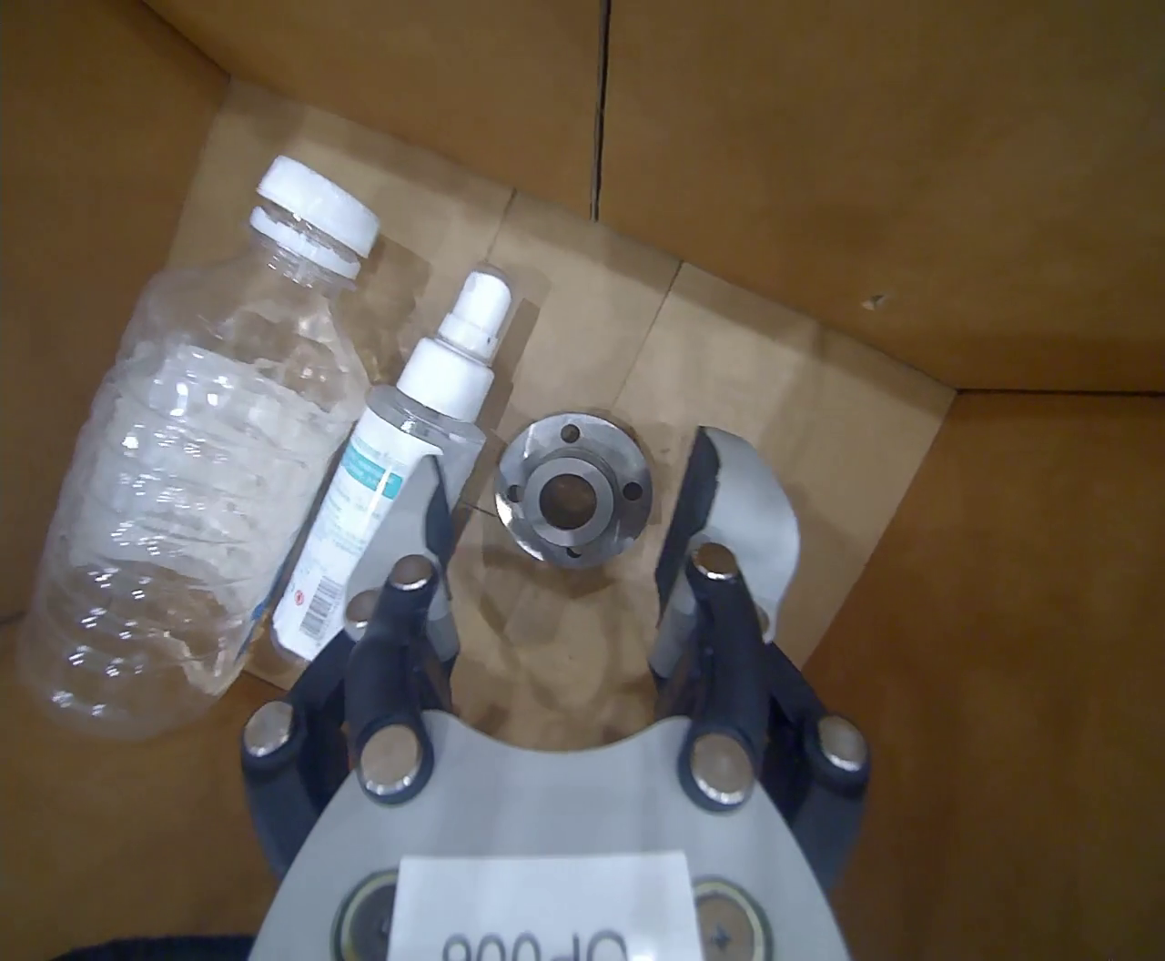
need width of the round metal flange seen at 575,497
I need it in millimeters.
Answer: Looks like 54 millimeters.
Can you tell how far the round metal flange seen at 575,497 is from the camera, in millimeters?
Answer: Somewhere near 152 millimeters.
